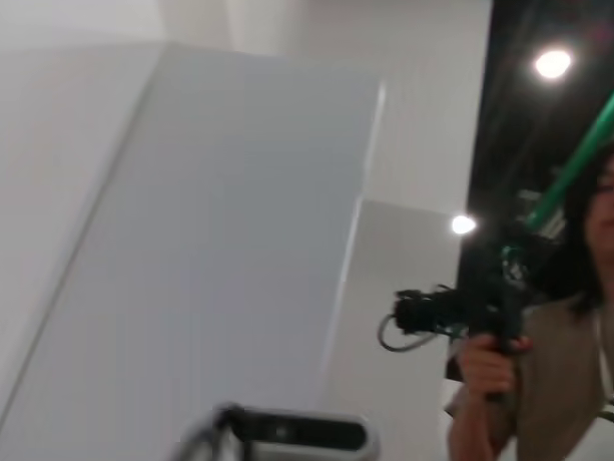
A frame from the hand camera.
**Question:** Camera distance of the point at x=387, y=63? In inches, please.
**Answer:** Close to 94in.

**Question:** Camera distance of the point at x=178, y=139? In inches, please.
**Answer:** Close to 38in.

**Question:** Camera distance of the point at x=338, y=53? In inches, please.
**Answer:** Close to 95in.

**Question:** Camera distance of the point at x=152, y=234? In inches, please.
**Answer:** Close to 35in.

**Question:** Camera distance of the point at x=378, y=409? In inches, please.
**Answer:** Close to 70in.

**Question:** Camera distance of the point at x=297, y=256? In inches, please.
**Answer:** Close to 34in.

